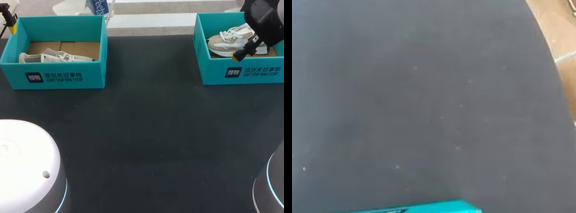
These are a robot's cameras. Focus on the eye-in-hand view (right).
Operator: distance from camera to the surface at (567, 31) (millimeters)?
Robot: 1398 millimeters
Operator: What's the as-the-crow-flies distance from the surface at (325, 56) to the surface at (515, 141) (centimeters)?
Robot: 38.8 centimeters
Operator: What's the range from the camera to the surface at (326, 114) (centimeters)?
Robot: 38.9 centimeters
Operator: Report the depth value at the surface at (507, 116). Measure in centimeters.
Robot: 38.6 centimeters
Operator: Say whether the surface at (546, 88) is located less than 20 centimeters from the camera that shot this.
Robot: nope
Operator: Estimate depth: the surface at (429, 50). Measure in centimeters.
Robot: 42.8 centimeters
